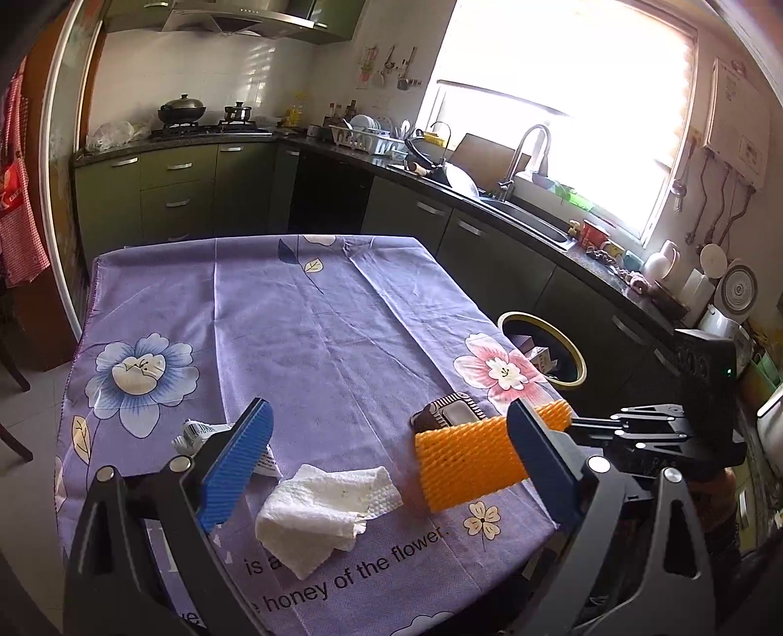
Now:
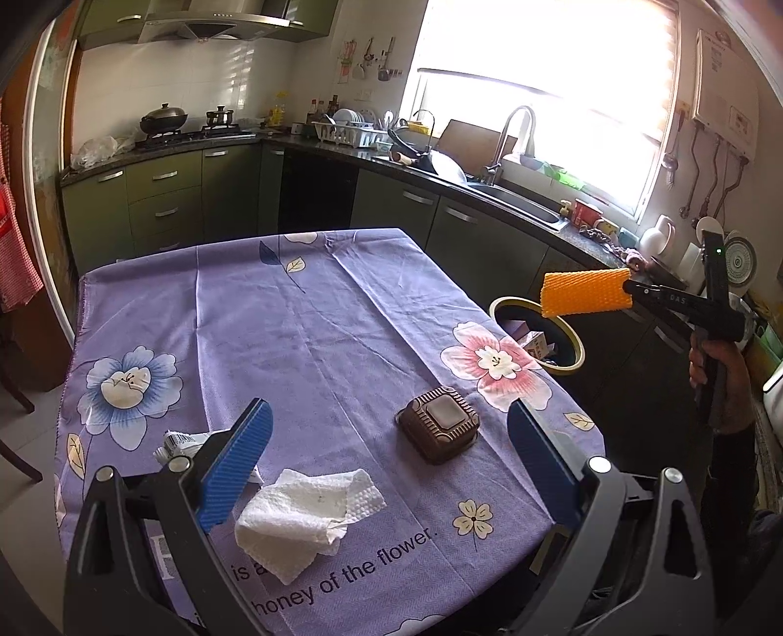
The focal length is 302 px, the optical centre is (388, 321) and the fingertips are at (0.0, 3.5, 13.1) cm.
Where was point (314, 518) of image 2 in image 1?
[339, 512]
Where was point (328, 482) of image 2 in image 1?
[352, 478]
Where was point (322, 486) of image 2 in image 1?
[346, 481]
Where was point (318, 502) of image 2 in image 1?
[342, 497]
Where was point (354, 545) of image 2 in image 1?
[369, 542]
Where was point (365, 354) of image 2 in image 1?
[382, 357]
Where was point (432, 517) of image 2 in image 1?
[444, 517]
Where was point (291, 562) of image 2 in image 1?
[309, 557]
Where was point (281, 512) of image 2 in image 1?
[304, 506]
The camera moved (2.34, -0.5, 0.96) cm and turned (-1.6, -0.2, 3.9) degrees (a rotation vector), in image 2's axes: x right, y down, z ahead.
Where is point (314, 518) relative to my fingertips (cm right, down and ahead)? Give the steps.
Same point in image 1: (339, 512)
Lens distortion: too large to triangulate
Depth by eye: about 14.8 cm
Right of the camera: about -4.5 cm
Down from the camera: about 11.8 cm
Offset = (right, down, depth) - fingertips = (-4.5, 11.8, 14.8) - (0.0, 3.5, 13.1) = (-4.5, 8.3, 1.7) cm
Between the fingers? no
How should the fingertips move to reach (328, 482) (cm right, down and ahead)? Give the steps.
Same point in image 1: (352, 478)
Lens distortion: too large to triangulate
Depth by eye: about 17.9 cm
Right of the camera: about -4.1 cm
Down from the camera: about 10.8 cm
Offset = (right, down, depth) - fingertips = (-4.1, 10.8, 17.9) - (0.0, 3.5, 13.1) = (-4.1, 7.3, 4.8) cm
Between the fingers? no
